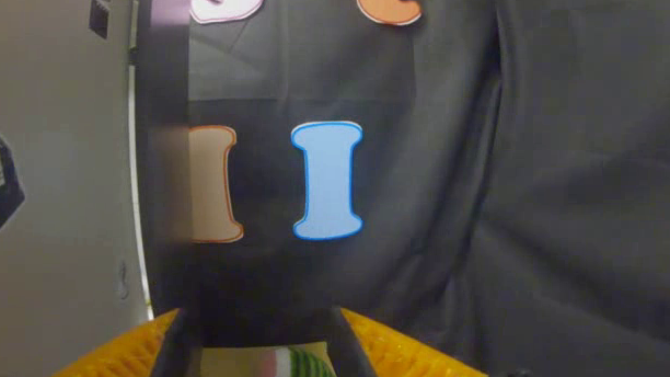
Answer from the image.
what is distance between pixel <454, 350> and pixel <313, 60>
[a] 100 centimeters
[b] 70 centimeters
a
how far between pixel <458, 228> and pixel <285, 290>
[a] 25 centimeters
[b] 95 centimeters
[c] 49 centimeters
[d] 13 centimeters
c
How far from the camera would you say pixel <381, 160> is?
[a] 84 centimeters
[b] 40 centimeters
a
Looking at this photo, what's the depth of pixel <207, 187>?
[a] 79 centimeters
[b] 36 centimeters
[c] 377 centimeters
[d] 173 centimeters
a
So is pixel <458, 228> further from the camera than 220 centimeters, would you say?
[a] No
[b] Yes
a
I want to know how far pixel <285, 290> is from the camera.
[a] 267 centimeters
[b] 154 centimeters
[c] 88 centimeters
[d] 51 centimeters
c
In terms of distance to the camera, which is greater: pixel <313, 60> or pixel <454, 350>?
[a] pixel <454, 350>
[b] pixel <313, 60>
a
